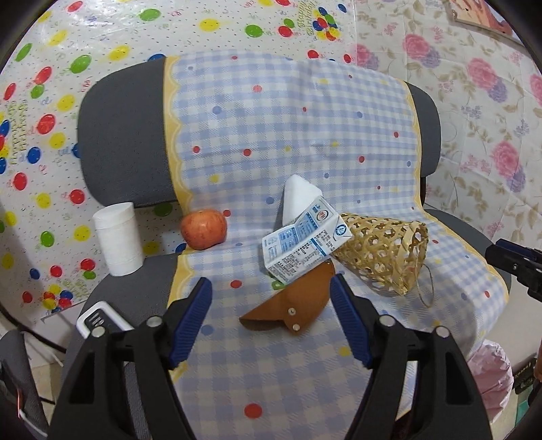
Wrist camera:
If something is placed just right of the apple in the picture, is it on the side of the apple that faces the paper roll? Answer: no
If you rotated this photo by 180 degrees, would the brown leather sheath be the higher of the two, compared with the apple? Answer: yes
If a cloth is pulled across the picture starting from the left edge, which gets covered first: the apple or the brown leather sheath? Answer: the apple
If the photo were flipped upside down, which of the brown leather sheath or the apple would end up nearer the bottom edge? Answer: the apple
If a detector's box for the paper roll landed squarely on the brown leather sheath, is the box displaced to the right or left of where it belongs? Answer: right
